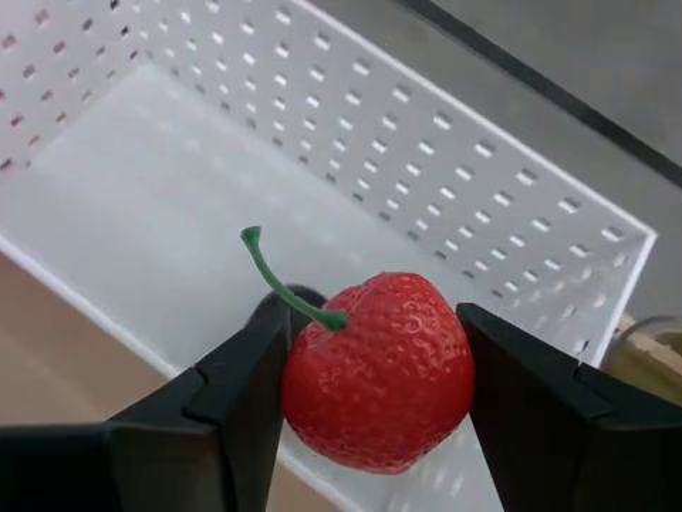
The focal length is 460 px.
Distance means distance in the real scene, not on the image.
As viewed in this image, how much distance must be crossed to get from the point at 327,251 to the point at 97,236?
0.129 m

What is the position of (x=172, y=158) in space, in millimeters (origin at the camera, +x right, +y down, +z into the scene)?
(-102, -59, 278)

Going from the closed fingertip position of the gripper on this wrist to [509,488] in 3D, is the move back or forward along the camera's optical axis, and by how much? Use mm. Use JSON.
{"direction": "back", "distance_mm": 28}

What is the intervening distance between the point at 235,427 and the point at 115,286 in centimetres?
21.3

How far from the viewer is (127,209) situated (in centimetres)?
26.4

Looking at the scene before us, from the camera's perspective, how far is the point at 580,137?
57.41 inches

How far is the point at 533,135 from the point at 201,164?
1373mm

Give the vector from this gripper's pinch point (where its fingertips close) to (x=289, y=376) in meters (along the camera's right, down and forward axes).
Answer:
(-0.020, 0.006, -0.018)

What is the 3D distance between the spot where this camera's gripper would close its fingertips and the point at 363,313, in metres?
0.019

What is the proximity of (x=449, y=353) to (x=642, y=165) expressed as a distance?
1689 mm

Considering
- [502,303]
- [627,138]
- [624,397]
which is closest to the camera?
[624,397]

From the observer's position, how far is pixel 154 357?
131 millimetres

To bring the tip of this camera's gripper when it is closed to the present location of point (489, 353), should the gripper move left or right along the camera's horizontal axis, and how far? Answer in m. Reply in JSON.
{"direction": "right", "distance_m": 0.018}

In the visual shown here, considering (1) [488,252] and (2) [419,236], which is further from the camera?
(2) [419,236]

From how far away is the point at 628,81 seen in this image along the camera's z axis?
1571 millimetres

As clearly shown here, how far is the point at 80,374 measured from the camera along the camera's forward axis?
238 millimetres

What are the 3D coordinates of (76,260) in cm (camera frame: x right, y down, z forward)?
(-14.5, 0.3, 25.0)

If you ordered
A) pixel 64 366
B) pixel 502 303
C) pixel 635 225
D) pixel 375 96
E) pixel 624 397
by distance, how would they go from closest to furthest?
1. pixel 624 397
2. pixel 635 225
3. pixel 375 96
4. pixel 64 366
5. pixel 502 303

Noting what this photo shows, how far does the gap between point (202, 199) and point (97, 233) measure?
0.060m

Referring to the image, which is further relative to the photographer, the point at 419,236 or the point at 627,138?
the point at 627,138

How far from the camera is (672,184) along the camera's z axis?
1.455m

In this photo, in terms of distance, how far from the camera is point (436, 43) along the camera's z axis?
1489 mm

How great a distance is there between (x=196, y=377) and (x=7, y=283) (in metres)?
0.236

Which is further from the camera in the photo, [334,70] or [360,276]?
[360,276]

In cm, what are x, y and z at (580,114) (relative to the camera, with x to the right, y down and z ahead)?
(77.2, -45.7, 148.9)

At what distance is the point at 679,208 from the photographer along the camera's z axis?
143.1 cm

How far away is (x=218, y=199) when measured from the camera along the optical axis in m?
0.274
